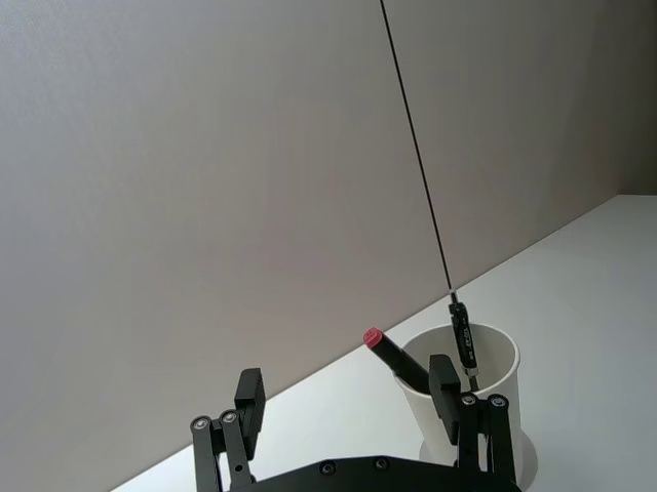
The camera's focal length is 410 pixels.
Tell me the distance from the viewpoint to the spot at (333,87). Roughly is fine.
About 49 cm.

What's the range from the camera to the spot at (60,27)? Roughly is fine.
About 36 cm.

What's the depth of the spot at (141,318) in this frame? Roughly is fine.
About 42 cm.

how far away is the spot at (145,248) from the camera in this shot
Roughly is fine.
About 41 cm.

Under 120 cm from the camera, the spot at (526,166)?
Yes.

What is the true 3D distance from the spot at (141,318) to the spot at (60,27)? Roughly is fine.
About 28 cm.

